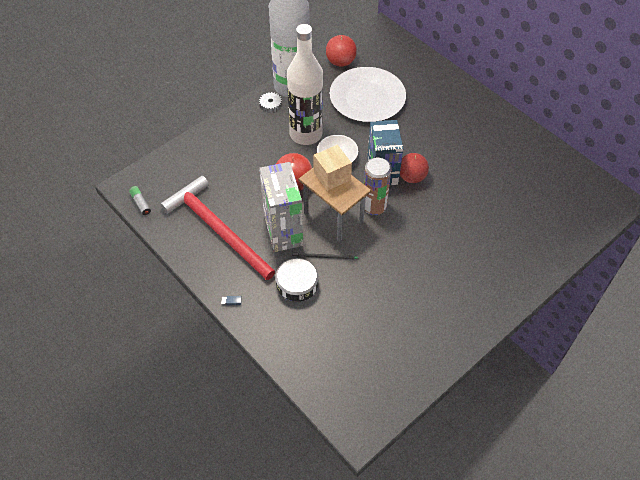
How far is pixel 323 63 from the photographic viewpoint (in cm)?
186.8

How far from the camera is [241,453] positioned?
220.6 cm

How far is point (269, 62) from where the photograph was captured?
313.1 centimetres

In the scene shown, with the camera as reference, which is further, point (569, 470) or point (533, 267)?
point (569, 470)

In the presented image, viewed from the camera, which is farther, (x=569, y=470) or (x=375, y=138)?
(x=569, y=470)

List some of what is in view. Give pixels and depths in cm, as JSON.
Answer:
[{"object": "block", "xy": [332, 167], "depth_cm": 146.4}, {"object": "plate", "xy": [367, 94], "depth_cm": 180.2}]

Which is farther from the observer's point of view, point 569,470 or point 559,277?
point 569,470

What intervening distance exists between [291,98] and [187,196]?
305mm

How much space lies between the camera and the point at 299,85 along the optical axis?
1.567m

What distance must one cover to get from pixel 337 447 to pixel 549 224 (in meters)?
0.662

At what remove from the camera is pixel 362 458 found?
51.69 inches

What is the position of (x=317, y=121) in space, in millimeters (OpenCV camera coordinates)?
(-6, -263, 1669)

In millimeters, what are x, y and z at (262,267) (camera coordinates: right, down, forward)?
(-115, 55, 1503)

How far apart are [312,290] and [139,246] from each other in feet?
4.258

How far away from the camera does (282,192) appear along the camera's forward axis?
1.441 m

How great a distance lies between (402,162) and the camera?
5.328 feet

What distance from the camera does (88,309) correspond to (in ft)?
8.117

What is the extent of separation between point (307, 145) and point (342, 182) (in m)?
0.245
